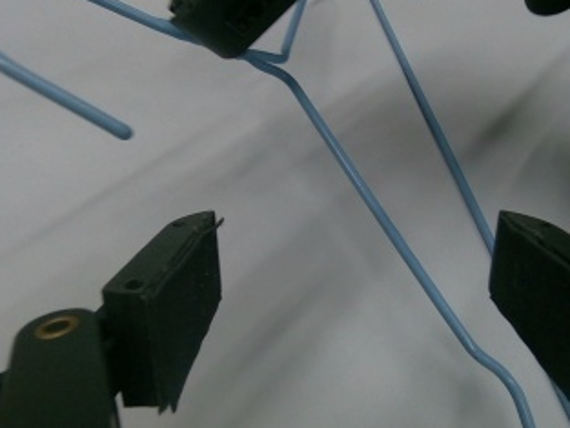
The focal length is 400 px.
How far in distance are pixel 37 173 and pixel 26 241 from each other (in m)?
0.033

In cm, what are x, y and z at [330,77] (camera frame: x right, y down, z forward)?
(2.7, -8.0, 23.0)

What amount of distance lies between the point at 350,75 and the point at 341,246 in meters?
0.113

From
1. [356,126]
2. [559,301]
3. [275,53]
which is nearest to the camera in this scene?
[559,301]

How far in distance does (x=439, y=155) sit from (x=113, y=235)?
0.537 ft

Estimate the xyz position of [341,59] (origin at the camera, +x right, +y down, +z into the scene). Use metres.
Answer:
(0.035, -0.095, 0.239)

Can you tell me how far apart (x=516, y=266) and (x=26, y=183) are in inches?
7.56

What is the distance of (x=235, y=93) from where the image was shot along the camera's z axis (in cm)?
21.7

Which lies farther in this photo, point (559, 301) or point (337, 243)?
point (337, 243)

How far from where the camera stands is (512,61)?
0.831 feet

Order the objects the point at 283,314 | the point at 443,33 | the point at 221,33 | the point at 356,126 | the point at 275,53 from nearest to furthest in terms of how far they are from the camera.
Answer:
the point at 221,33 → the point at 283,314 → the point at 356,126 → the point at 275,53 → the point at 443,33

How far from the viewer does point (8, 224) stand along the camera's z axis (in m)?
0.170

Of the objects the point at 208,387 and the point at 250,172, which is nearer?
the point at 208,387

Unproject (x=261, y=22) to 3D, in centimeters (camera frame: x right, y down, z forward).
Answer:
(-0.8, -6.3, 13.0)

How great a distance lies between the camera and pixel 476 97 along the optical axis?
233mm

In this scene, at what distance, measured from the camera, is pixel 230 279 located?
6.49 inches

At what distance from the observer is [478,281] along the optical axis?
0.562 ft

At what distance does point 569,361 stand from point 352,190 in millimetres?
128

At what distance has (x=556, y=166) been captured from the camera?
8.25 inches

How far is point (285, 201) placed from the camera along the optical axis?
185 millimetres

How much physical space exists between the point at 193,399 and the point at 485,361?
11.3cm

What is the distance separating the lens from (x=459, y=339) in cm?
15.7

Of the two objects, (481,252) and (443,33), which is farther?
(443,33)
